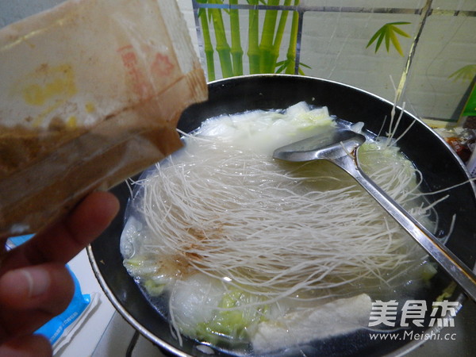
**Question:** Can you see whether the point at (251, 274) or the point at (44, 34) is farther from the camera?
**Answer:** the point at (251, 274)

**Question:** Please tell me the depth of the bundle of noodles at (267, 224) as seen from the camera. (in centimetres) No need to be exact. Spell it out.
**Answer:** twenty-eight centimetres

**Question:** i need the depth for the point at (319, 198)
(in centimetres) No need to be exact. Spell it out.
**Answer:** twenty-nine centimetres

